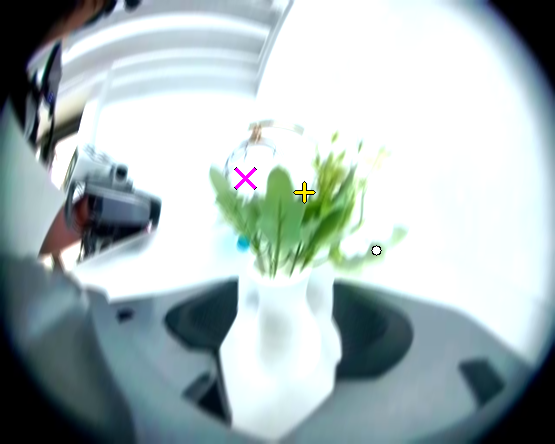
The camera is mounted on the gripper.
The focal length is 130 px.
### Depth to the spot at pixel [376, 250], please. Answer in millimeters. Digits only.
95

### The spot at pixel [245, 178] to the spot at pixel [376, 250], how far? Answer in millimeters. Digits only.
125

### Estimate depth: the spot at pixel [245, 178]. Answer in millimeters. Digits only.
101

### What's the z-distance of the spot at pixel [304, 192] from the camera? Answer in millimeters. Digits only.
86

